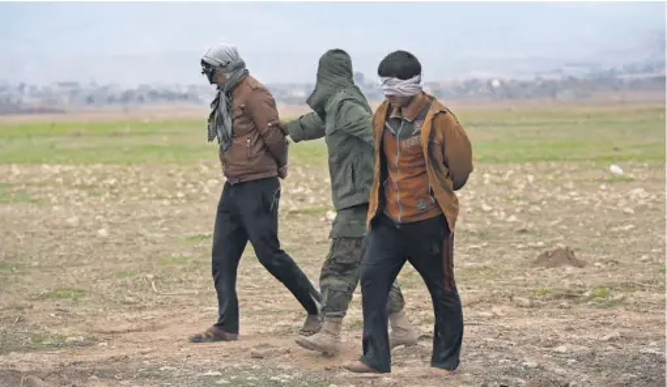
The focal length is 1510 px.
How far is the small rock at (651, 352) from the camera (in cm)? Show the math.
Edge pixels: (639, 349), (664, 353)
Physical size ≈ 15.2 cm
Size in pixels = √((664 − 639)² + (353 − 349)²) = 25 px
Distance from the camera = focal length × physical size ÷ size in pixels = 1510 × 15.2 ÷ 25 = 918.1 cm
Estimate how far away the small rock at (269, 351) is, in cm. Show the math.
Edge pixels: (250, 356), (289, 348)
Physical size ≈ 24.1 cm
Size in pixels = √((289 − 250)² + (356 − 348)²) = 40 px
Distance from the camera = focal length × physical size ÷ size in pixels = 1510 × 24.1 ÷ 40 = 909.8 cm
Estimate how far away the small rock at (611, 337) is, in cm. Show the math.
Edge pixels: (600, 338), (620, 334)
Physical size ≈ 12.9 cm
Size in pixels = √((620 − 600)² + (338 − 334)²) = 20 px
Distance from the camera = focal length × physical size ÷ size in pixels = 1510 × 12.9 ÷ 20 = 974.0 cm
